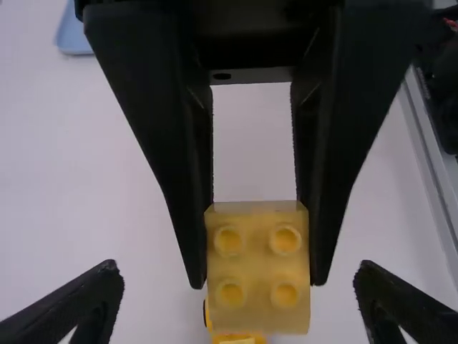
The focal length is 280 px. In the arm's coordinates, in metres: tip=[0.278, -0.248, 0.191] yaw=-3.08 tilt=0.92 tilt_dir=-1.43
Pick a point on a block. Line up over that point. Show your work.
Block: at (257, 268)
Going straight down, the gripper lands at: (236, 276)
Gap right in the image ≈ 0.007 m
Gap up in the image ≈ 0.002 m
Image right, in the arm's axes = (cos(yaw), sin(yaw)) = (cos(-3.08), sin(-3.08)) = (-0.998, -0.062)
Image up, in the arm's axes = (-sin(yaw), cos(yaw)) = (0.062, -0.998)
Move = gap right · image right + gap up · image up = 0.007 · (-0.998, -0.062) + 0.002 · (0.062, -0.998) = (-0.007, -0.002) m
Goal = tip + move = (0.278, -0.248) + (-0.007, -0.002) = (0.271, -0.250) m
Length of the move = √((-0.007)² + (-0.002)²) = 0.007 m
Already lined up (within 0.02 m)? 0.007 < 0.02, so yes
